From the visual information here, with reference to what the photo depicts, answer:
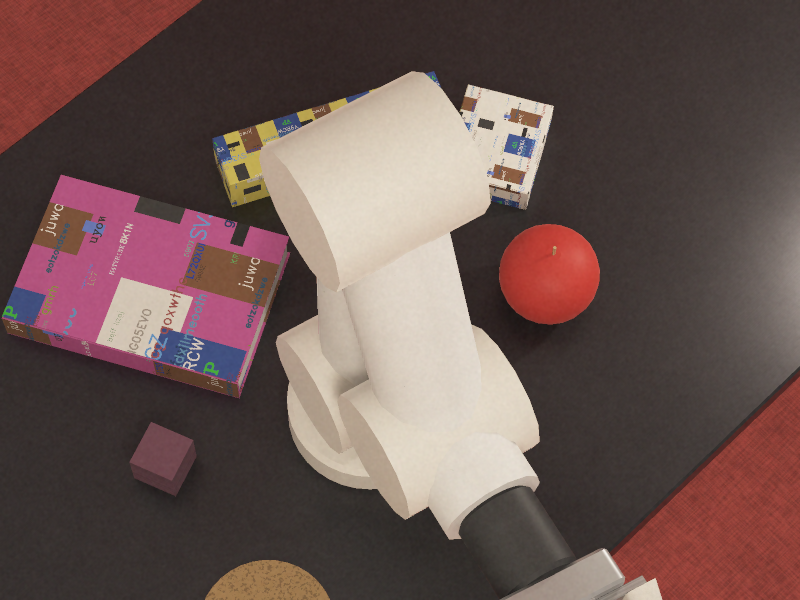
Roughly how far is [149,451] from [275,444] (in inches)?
3.82

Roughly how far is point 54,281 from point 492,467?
41.1cm

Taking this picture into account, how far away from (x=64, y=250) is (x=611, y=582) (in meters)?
0.51

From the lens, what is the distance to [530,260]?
143.6cm

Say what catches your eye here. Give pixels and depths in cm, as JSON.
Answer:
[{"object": "box", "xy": [507, 140], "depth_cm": 152.4}, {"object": "block", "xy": [163, 459], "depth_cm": 140.0}]

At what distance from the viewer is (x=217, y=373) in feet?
4.71

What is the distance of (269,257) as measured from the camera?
4.840 ft

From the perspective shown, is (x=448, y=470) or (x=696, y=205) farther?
(x=696, y=205)

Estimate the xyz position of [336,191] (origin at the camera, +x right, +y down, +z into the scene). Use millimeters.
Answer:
(-35, -60, 1069)

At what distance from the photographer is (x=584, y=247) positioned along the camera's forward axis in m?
1.45

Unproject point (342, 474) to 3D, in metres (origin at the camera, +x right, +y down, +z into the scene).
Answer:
(-0.042, 0.126, 1.405)

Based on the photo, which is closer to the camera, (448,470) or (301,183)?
(301,183)

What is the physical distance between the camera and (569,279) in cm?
143.3

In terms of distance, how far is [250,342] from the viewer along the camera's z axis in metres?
1.45

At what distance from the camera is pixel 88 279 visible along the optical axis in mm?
1464

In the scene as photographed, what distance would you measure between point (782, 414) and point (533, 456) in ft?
3.61

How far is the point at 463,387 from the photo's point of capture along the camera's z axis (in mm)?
1221
